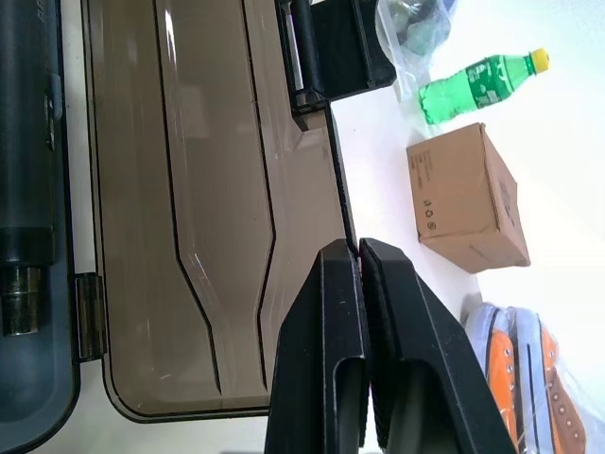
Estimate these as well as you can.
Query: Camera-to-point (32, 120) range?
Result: 4.6 inches
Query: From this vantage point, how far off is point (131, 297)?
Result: 5.0 inches
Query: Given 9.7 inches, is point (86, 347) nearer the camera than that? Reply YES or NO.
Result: YES
